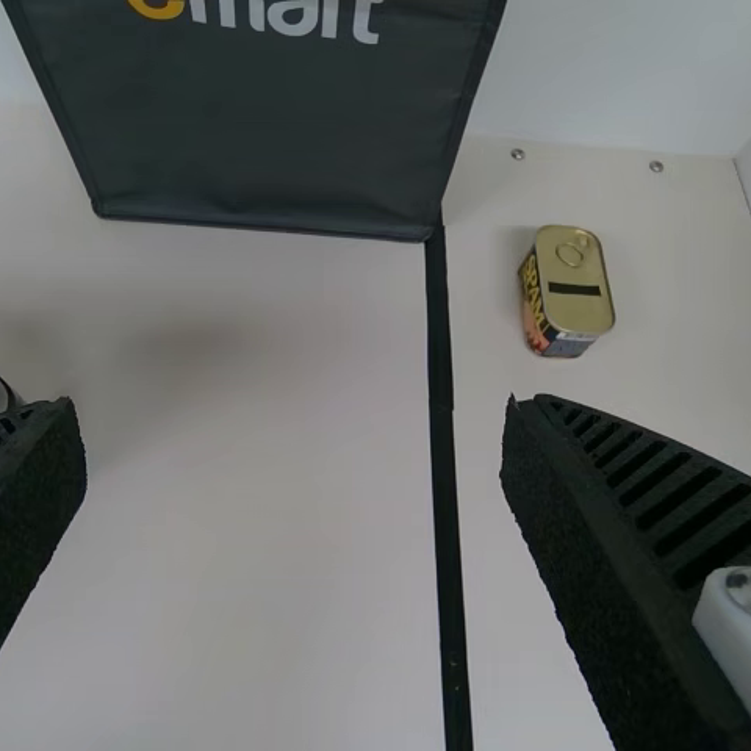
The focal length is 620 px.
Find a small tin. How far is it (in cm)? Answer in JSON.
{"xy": [564, 274], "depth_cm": 47.9}
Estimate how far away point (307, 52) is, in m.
0.382
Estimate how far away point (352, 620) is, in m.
0.404
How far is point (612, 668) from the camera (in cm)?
7.3
